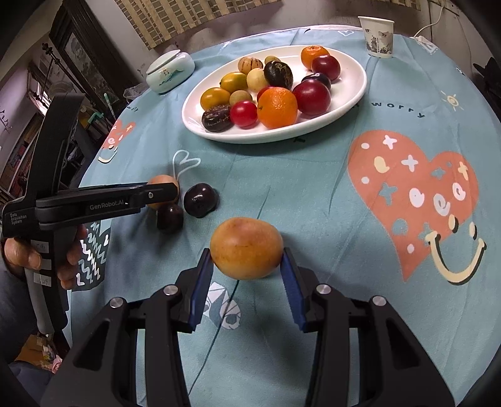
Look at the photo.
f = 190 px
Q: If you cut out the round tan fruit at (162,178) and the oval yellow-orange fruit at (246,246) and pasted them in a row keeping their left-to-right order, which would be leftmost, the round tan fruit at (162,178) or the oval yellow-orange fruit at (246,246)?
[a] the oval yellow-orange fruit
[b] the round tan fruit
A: [b]
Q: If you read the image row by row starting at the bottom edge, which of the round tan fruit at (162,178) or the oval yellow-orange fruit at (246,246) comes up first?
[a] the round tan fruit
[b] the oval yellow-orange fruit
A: [b]
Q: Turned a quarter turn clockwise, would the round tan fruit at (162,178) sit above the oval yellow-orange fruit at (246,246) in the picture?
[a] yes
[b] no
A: [a]
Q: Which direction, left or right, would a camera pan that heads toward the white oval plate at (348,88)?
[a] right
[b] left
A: [a]
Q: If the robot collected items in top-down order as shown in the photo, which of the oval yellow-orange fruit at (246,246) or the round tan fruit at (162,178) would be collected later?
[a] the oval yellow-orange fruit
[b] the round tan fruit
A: [a]
